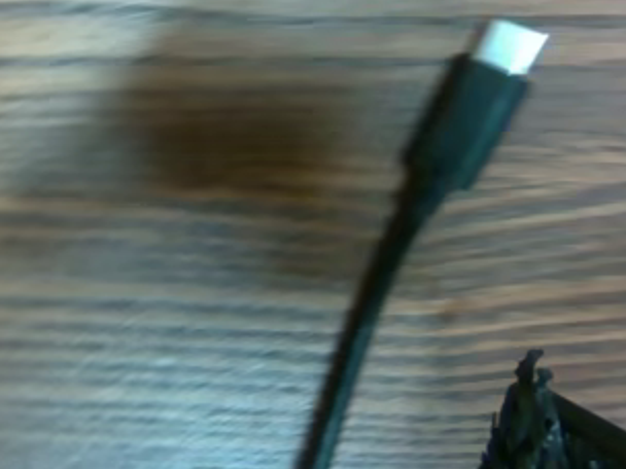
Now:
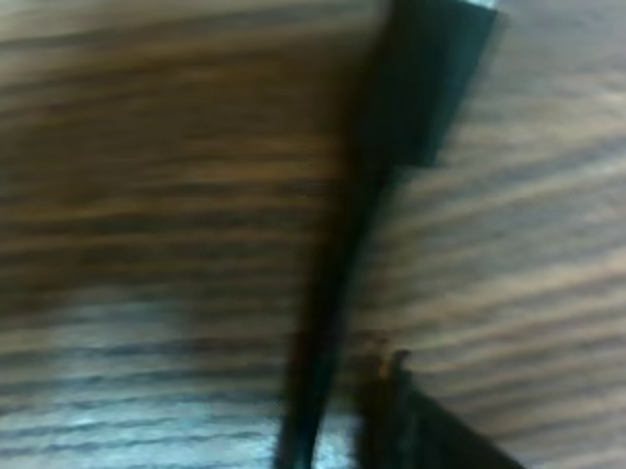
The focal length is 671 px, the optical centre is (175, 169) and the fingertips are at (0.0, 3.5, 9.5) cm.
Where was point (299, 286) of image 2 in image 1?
[355, 272]
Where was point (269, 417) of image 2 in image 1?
[314, 375]
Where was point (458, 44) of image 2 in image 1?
[496, 103]
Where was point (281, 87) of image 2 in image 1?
[358, 116]
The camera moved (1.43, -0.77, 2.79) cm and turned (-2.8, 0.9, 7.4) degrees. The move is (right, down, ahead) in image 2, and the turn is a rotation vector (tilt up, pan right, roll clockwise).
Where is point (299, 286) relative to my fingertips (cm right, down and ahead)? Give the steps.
In image 1: (355, 272)
Lens distortion: small
With the camera's turn undone = (355, 272) rotated by (2.8, -0.9, -7.4) degrees = (352, 215)
Disparity in y = 215 - 286 = -71 px
Pixels from centre = 215 - 169 = 46 px
Depth = (focal length · move down - pixels from centre · move ahead) / disparity = (671 · (-0.77) - 46 · 2.79) / (-71) = (-516.67 - 128.34) / (-71) = -645.01 / (-71) = 9.1 cm
Right of the camera = (x - centre x) · depth / focal length = (299 - 175) · 9.1 / 671 = 1.7 cm
Down from the camera = (y - centre y) · depth / focal length = (286 - 169) · 9.1 / 671 = 1.6 cm
Offset = (right, down, depth) - fingertips = (1.7, 1.6, 9.1) - (0.0, 3.5, 9.5) = (1.7, -1.9, -0.4) cm
Between the fingers? no
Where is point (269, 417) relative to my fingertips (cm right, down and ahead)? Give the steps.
In image 1: (314, 375)
Lens distortion: small
With the camera's turn undone = (314, 375) rotated by (2.8, -0.9, -7.4) degrees = (324, 321)
Disparity in y = 321 - 417 = -96 px
Pixels from centre = 321 - 169 = 152 px
Depth = (focal length · move down - pixels from centre · move ahead) / disparity = (671 · (-0.77) - 152 · 2.79) / (-96) = (-516.67 - 424.08) / (-96) = -940.75 / (-96) = 9.8 cm
Right of the camera = (x - centre x) · depth / focal length = (269 - 175) · 9.8 / 671 = 1.4 cm
Down from the camera = (y - centre y) · depth / focal length = (417 - 169) · 9.8 / 671 = 3.6 cm
Offset = (right, down, depth) - fingertips = (1.4, 3.6, 9.8) - (0.0, 3.5, 9.5) = (1.4, 0.1, 0.3) cm
Between the fingers? yes
